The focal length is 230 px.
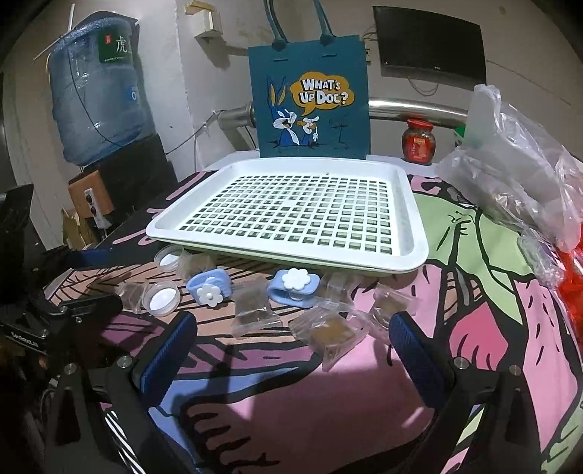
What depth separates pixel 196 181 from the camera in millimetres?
480

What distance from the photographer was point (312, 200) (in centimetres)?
31.7

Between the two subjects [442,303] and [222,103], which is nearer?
[442,303]

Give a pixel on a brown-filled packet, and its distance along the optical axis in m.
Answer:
(329, 337), 0.138 m

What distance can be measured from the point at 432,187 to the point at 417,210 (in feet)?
0.566

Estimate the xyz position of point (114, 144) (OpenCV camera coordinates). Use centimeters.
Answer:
(-43.2, -23.1, 40.4)

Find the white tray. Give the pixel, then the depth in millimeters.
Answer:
(417,235), 188 millimeters

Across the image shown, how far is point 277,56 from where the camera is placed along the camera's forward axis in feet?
1.331

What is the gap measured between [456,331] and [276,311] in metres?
0.153

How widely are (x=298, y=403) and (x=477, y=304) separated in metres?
0.174

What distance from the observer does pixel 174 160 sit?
0.616 meters

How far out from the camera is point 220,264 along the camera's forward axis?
0.240 meters

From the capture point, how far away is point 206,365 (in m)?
0.143

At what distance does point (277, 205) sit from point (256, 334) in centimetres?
19.0

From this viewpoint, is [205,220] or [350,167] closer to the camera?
[205,220]

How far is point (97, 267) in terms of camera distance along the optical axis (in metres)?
0.257

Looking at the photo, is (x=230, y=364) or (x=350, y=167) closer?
(x=230, y=364)

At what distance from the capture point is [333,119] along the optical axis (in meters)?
0.458

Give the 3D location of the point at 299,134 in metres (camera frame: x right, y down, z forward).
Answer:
(0.019, -0.242, 0.502)

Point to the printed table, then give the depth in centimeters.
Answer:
(477, 295), 15.8 centimeters
